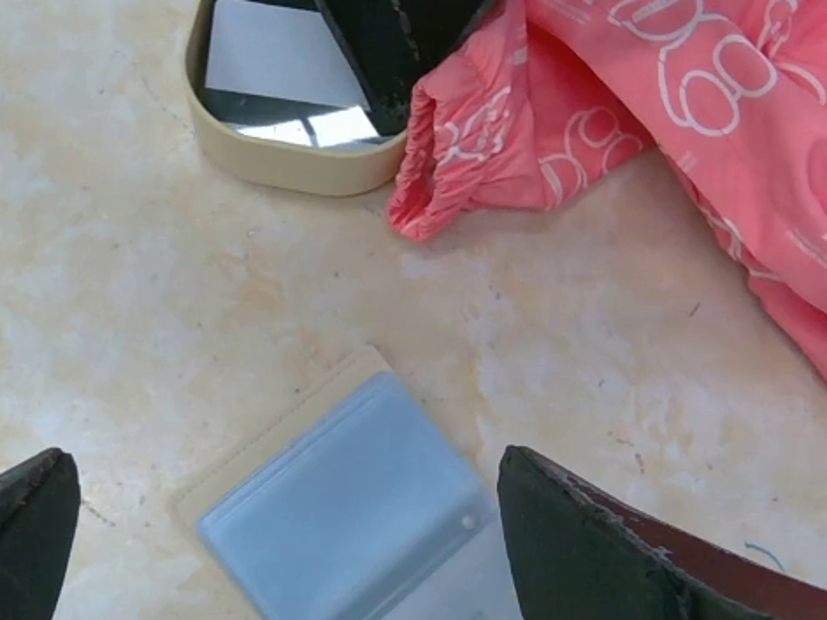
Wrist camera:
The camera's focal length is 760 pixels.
Prompt: How far is the card holder at pixel <373, 552> laterally from where the fingertips are?
Response: Right 1.1 in

Prompt: Tell me the distance from the viewpoint to the card holder at pixel <373, 552>.
Response: Roughly 11.2 in

